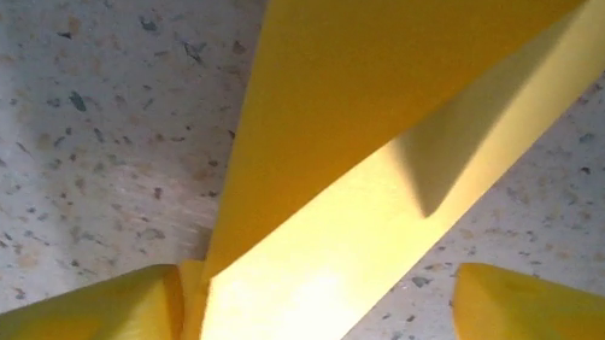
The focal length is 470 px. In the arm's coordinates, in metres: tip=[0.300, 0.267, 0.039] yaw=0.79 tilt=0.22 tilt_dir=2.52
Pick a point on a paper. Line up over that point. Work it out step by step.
Paper: pixel (447, 6)
Going straight down, the gripper lands at: (321, 223)
Offset right in the picture: about 0.021 m
Offset up in the picture: about 0.054 m
Picture right, in the arm's axes = (cos(yaw), sin(yaw)) = (cos(0.79), sin(0.79)) = (0.704, 0.710)
Picture up, in the arm's axes = (-sin(yaw), cos(yaw)) = (-0.710, 0.704)
Move = offset right * picture right + offset up * picture up = 0.021 * (0.704, 0.710) + 0.054 * (-0.710, 0.704) = (-0.024, 0.053) m
Target = tip + move = (0.300, 0.267) + (-0.024, 0.053) = (0.276, 0.320) m
Length of the move = sqrt((-0.024)^2 + 0.053^2) = 0.058 m
Lined up before the move (within 0.02 m)? 0.058 >= 0.02, so no
